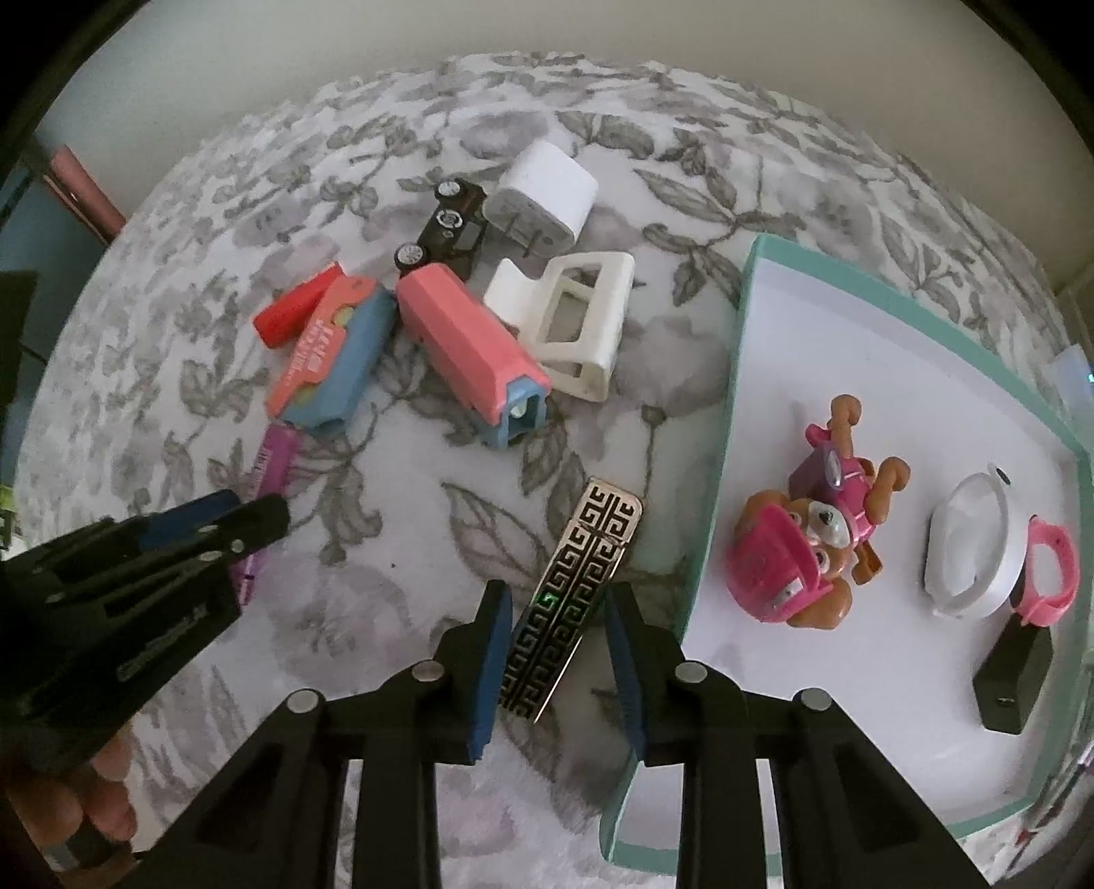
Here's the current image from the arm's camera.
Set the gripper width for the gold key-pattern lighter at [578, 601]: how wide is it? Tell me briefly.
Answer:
Around 0.8 inches, I'd say.
